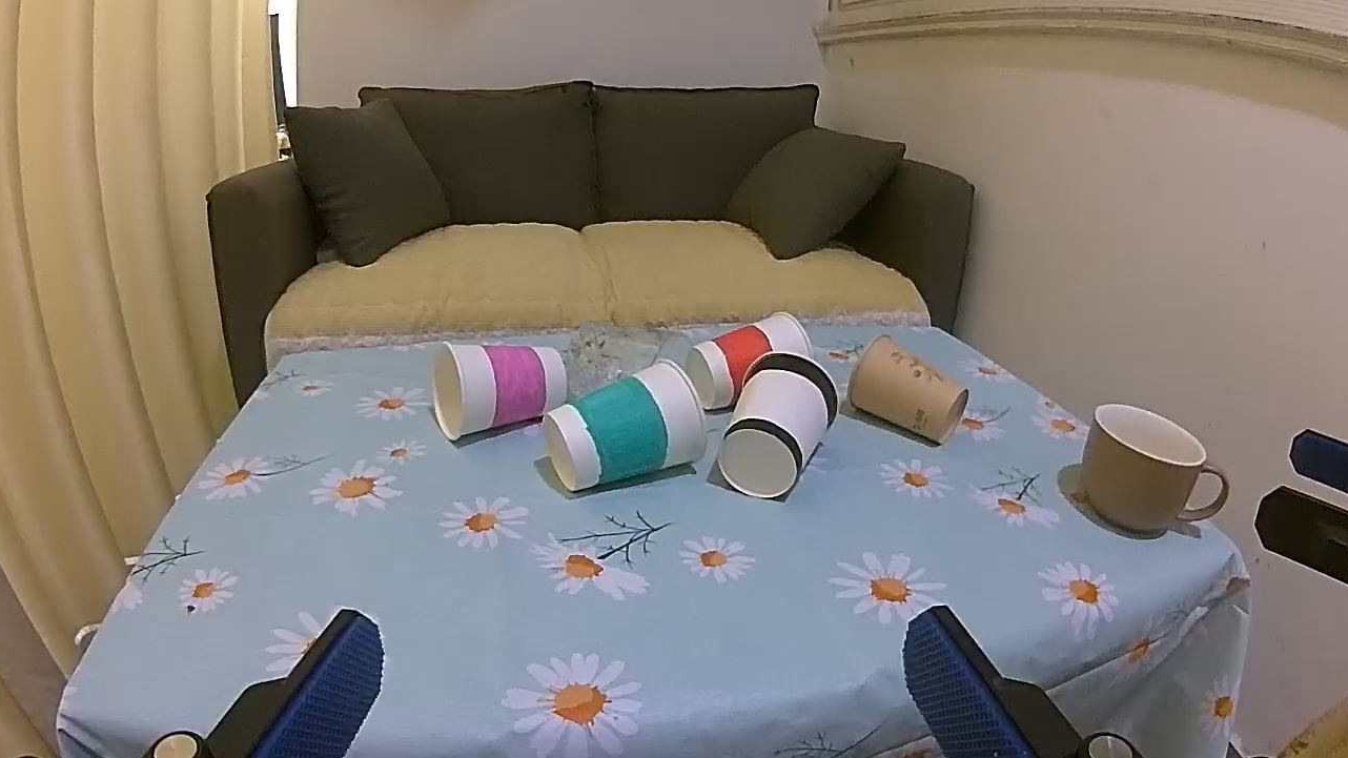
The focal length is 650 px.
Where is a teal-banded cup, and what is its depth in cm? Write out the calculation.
Location: (636, 426)
Endpoints: (547, 445), (700, 405)
Span in the image = √((700 − 547)² + (445 − 405)²) = 158 px
Physical span ≈ 10.3 cm
Depth = focal length × physical span ÷ span in the image = 650 × 10.3 ÷ 158 = 42.4 cm
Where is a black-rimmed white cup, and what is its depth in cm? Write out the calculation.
Location: (789, 402)
Endpoints: (735, 409), (819, 442)
Span in the image = √((819 − 735)² + (442 − 409)²) = 90 px
Physical span ≈ 6.1 cm
Depth = focal length × physical span ÷ span in the image = 650 × 6.1 ÷ 90 = 44.1 cm
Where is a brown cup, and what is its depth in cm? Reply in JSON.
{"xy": [894, 388], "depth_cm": 49.5}
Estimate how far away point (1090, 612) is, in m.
0.315
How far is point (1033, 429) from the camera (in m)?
0.524
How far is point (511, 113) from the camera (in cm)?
129.0
